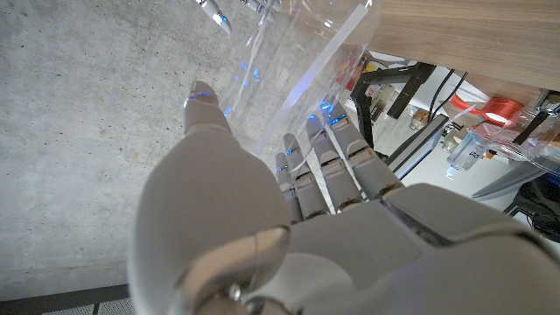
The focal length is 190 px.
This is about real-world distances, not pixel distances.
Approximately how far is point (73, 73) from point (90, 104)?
0.296ft

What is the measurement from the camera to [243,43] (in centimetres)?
78.2

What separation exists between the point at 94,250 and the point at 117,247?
84 millimetres

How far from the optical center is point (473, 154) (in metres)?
0.855

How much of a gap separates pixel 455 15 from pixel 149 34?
0.808 metres

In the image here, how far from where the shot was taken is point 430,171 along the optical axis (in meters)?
1.884

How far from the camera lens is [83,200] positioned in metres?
0.800

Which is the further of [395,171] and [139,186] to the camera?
[139,186]

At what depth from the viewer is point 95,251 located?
0.932 meters

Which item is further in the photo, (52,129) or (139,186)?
(139,186)

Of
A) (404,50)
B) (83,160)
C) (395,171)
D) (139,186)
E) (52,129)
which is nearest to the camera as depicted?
(404,50)

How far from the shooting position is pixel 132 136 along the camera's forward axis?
0.769 metres

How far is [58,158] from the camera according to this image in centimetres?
69.5

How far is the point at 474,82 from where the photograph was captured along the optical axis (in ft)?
1.917

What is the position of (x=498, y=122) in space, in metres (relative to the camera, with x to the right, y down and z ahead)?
(0.692, -0.132, 0.617)

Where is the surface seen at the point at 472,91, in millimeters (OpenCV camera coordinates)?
(629, -229, 638)

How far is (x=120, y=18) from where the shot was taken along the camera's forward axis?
1.952 feet

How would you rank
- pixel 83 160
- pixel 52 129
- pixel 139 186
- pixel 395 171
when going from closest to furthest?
pixel 395 171 → pixel 52 129 → pixel 83 160 → pixel 139 186

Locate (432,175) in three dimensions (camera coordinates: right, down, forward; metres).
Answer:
(1.464, 0.073, 1.869)

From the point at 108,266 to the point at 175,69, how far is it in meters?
0.990

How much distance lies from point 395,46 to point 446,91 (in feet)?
1.069

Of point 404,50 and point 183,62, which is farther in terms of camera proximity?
point 183,62

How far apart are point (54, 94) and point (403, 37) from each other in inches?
39.54
